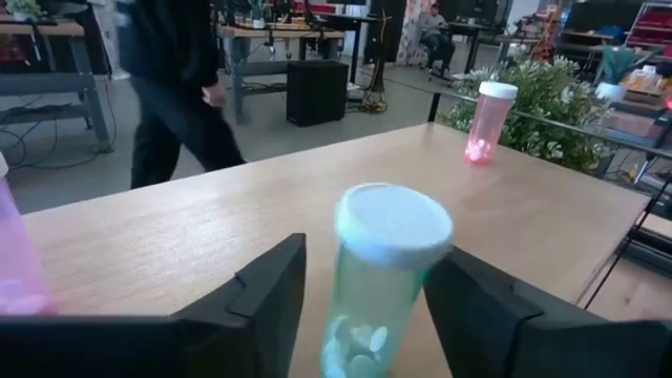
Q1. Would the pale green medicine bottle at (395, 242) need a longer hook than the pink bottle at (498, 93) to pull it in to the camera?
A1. no

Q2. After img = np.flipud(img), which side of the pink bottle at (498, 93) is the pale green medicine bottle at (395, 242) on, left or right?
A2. left

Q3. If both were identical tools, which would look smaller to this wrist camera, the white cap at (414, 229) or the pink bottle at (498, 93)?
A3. the pink bottle

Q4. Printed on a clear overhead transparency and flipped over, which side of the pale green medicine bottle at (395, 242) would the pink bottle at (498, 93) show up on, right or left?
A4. left

